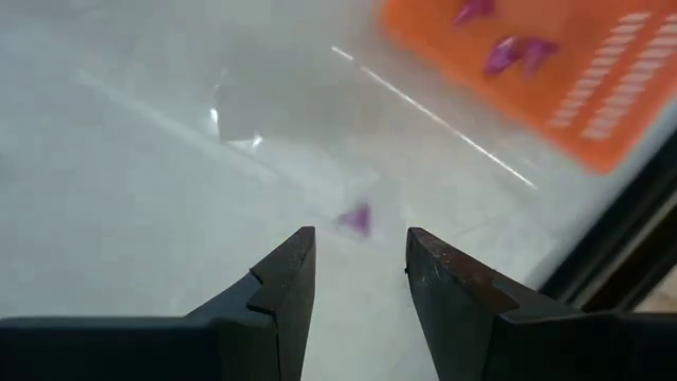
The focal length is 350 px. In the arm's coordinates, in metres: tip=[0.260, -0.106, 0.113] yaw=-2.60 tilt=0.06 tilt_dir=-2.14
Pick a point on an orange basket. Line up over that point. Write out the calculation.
Orange basket: pixel (593, 96)
Spot straight below the gripper: (343, 156)
Gap right in the picture ≈ 0.149 m
Gap up in the picture ≈ 0.039 m
Picture right, in the arm's axes = (cos(yaw), sin(yaw)) = (cos(-2.60), sin(-2.60)) = (-0.857, -0.516)
Picture up, in the arm's axes = (-sin(yaw), cos(yaw)) = (0.516, -0.857)
Move = gap right × picture right + gap up × picture up = 0.149 × (-0.857, -0.516) + 0.039 × (0.516, -0.857) = (-0.108, -0.110) m
New position = tip + move = (0.260, -0.106) + (-0.108, -0.110) = (0.152, -0.216) m
Length of the move = √((-0.108)² + (-0.110)²) = 0.154 m
Already lined up (within 0.02 m)? 0.154 ≥ 0.02, so no
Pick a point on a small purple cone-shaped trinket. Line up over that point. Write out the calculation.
Small purple cone-shaped trinket: pixel (504, 56)
Spot straight below the gripper: (343, 156)
Gap right in the picture ≈ 0.099 m
Gap up in the picture ≈ 0.061 m
Picture right, in the arm's axes = (cos(yaw), sin(yaw)) = (cos(-2.60), sin(-2.60)) = (-0.857, -0.516)
Picture up, in the arm's axes = (-sin(yaw), cos(yaw)) = (0.516, -0.857)
Move = gap right × picture right + gap up × picture up = 0.099 × (-0.857, -0.516) + 0.061 × (0.516, -0.857) = (-0.053, -0.103) m
New position = tip + move = (0.260, -0.106) + (-0.053, -0.103) = (0.207, -0.209) m
Length of the move = √((-0.053)² + (-0.103)²) = 0.116 m
Already lined up (within 0.02 m)? 0.116 ≥ 0.02, so no
